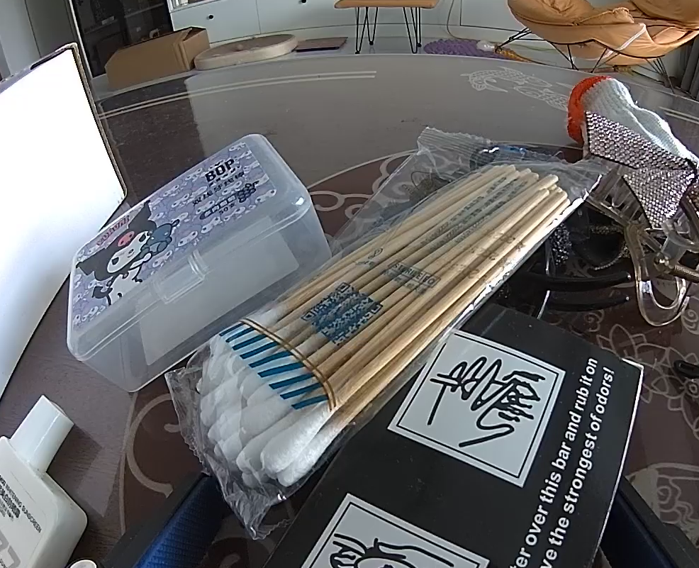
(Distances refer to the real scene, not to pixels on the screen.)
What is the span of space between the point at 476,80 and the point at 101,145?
0.309m

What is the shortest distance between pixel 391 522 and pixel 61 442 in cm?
14.1

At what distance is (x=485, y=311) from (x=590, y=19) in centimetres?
161.7

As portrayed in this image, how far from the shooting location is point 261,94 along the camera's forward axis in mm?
370

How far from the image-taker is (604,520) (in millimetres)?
71

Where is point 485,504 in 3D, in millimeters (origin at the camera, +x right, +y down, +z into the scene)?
(27, 44, 78)

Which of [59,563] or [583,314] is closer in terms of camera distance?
[59,563]

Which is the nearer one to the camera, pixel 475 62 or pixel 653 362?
pixel 653 362

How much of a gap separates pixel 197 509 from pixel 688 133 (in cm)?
44.5

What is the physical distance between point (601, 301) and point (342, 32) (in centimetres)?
269.1

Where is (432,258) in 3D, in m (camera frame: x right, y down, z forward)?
(0.024, -0.007, 0.124)

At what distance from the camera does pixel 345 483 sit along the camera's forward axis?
85mm

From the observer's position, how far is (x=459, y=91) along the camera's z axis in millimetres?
338

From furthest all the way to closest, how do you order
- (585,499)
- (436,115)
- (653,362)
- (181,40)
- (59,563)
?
(181,40), (436,115), (653,362), (59,563), (585,499)

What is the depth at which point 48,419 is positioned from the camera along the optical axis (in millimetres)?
143

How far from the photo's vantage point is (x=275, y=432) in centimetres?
9.1

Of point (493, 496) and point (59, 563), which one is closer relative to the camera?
point (493, 496)

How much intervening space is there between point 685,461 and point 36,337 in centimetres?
29.0

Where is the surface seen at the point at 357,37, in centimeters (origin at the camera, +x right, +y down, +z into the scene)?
(0.4, -142.4, 225.0)

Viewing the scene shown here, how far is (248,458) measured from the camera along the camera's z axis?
3.55 inches

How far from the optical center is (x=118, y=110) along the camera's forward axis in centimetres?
43.7

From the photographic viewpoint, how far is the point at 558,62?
1728mm

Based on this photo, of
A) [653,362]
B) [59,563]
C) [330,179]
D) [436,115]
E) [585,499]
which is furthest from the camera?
[436,115]
